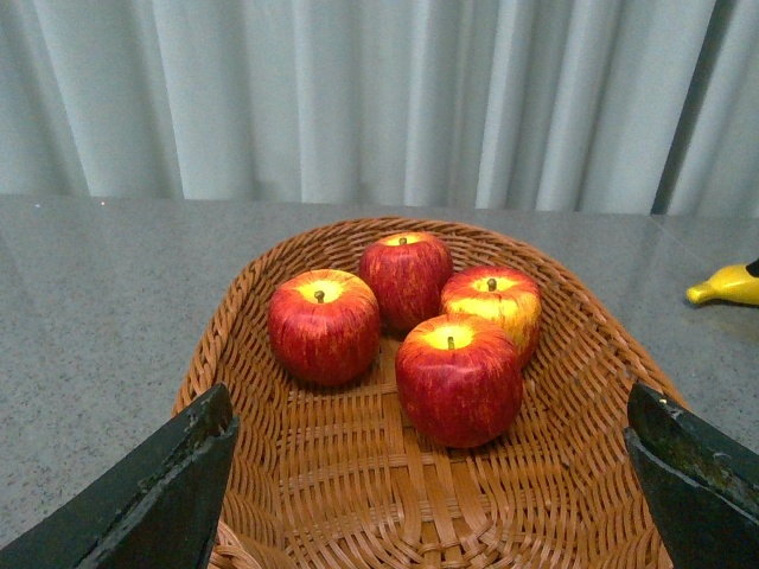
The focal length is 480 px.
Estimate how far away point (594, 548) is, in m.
0.216
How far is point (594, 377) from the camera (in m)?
0.272
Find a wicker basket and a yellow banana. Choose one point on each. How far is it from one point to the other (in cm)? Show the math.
Wicker basket: at (338, 485), depth ~ 24.7 cm
Yellow banana: at (733, 283), depth ~ 42.1 cm
Gap across the image ~ 35.6 cm
Depth gap = 42.1 - 24.7 = 17.4 cm
Straight-line distance = sqrt(gap across the image**2 + depth gap**2) = sqrt(35.6**2 + 17.4**2) = 39.6 cm
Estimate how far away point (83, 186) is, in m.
0.674
